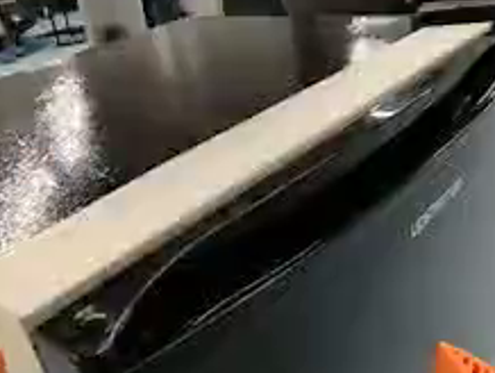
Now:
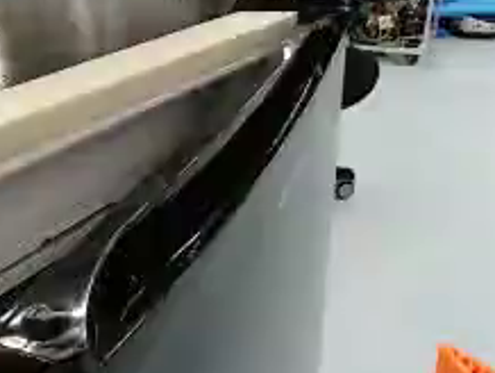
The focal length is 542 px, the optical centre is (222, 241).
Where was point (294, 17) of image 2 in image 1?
[489, 27]
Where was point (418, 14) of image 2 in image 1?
out of view
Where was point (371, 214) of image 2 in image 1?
hidden
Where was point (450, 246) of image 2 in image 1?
out of view
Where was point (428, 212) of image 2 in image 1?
out of view
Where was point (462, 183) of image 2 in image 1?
out of view
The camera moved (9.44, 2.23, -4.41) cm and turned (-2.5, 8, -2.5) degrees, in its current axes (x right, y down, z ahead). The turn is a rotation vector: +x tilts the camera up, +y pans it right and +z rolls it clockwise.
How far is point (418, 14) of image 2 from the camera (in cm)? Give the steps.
Match in image 1: out of view, so can't triangulate
Depth ≈ 297.8 cm
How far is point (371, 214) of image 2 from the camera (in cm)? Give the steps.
Match in image 1: hidden, so can't triangulate
Depth ≈ 173.6 cm
